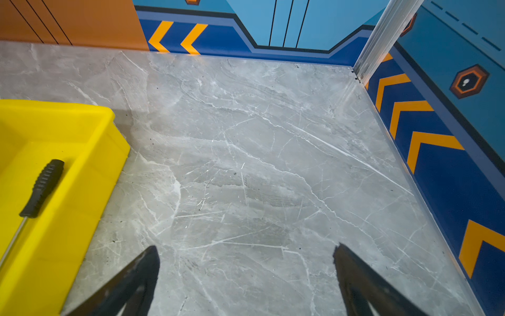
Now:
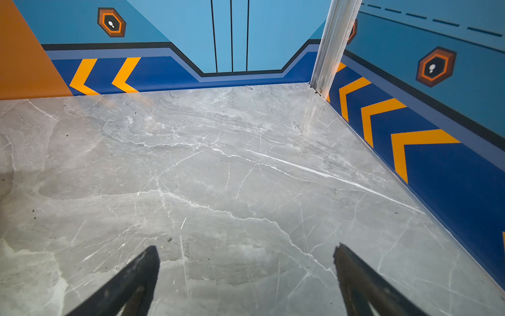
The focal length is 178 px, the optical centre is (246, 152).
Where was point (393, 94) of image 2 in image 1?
[426, 97]
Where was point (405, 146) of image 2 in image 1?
[421, 144]
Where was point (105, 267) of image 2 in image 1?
[199, 180]
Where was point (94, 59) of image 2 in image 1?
[170, 22]
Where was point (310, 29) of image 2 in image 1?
[367, 14]
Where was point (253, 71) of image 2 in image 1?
[302, 49]
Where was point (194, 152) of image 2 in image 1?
[249, 118]
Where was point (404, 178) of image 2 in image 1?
[412, 169]
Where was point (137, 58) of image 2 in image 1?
[205, 25]
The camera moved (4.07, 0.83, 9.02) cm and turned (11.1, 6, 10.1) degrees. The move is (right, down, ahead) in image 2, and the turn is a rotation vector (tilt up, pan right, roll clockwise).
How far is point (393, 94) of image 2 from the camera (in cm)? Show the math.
In image 1: (426, 97)
Lens distortion: small
With the camera's turn undone = (426, 97) rotated by (-11.1, -6, -10.1) degrees = (377, 111)
Parallax in y = 111 - 94 = 17 px
Pixels from centre = 111 - 152 = -41 px
Depth = (focal length × move down - pixels from centre × move ahead) / parallax = (178 × 0.83 - (-41) × 9.02) / 17 = (147.74 - (-369.82)) / 17 = 517.56 / 17 = 30.4 cm
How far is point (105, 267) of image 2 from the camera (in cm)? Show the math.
In image 1: (199, 180)
Lens distortion: small, but non-square pixels can throw off triangulation
Depth by eye ≈ 16.1 cm
